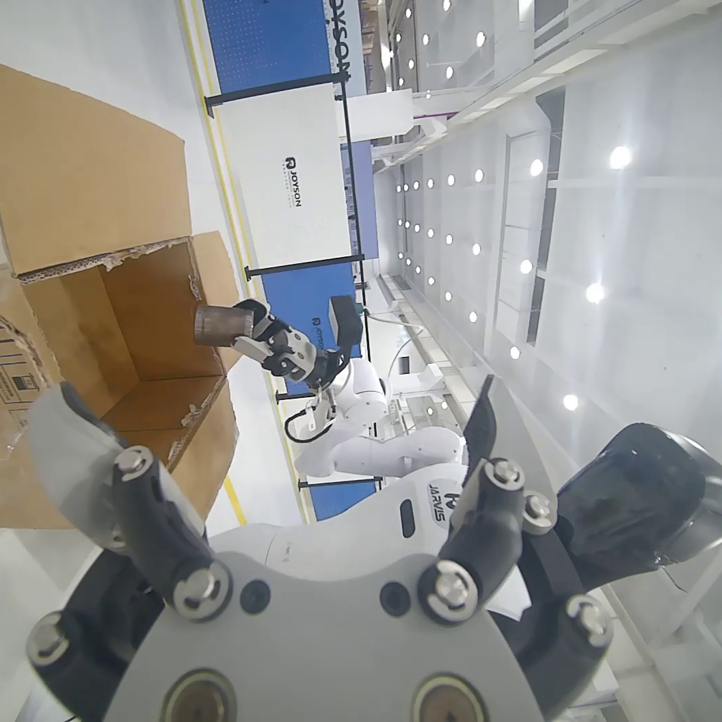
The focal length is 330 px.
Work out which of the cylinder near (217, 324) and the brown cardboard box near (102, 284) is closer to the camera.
the cylinder
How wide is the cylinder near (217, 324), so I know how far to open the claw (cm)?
approx. 6.8 cm
